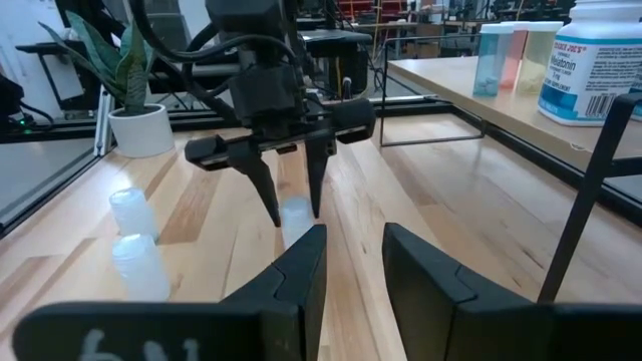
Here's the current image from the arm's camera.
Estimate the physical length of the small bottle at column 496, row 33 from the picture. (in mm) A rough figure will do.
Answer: 61
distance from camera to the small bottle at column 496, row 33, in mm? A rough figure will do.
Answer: 289
